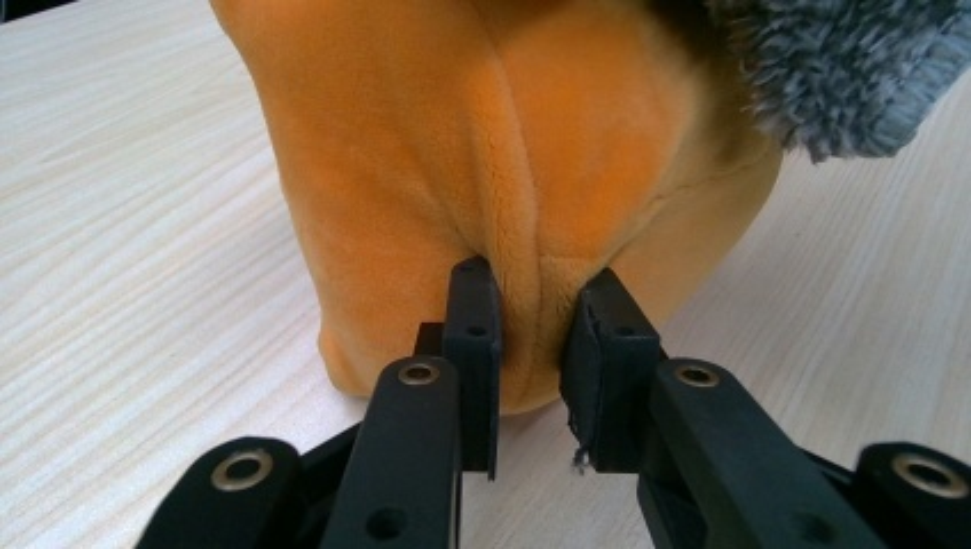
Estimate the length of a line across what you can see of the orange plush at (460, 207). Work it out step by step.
Physical span: about 9.6 cm
Opposite edges: (289, 207), (759, 207)
Span in pixels = 759 - 289 = 470 px
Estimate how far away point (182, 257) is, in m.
0.181
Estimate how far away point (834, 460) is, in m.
0.133
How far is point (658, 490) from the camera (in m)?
0.070
